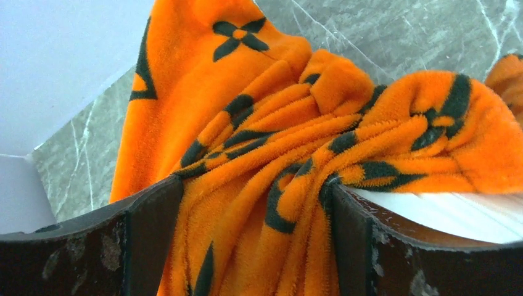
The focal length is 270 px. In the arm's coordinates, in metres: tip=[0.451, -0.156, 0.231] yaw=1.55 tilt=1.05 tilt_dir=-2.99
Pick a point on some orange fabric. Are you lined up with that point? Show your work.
Orange fabric: at (260, 118)
Where the gripper would land if it went straight down: (249, 180)
Error right in the image ~ 0.005 m
Error up in the image ~ 0.036 m
Image right, in the arm's axes = (cos(yaw), sin(yaw)) = (cos(1.55), sin(1.55)) = (0.021, 1.000)
Image up, in the arm's axes = (-sin(yaw), cos(yaw)) = (-1.000, 0.021)
Move = error right * image right + error up * image up = 0.005 * (0.021, 1.000) + 0.036 * (-1.000, 0.021) = (-0.036, 0.006) m
Goal = tip + move = (0.451, -0.156) + (-0.036, 0.006) = (0.415, -0.150) m
Length of the move = sqrt((-0.036)**2 + 0.006**2) = 0.036 m
Lined up (within 0.02 m)? 0.036 >= 0.02, so no
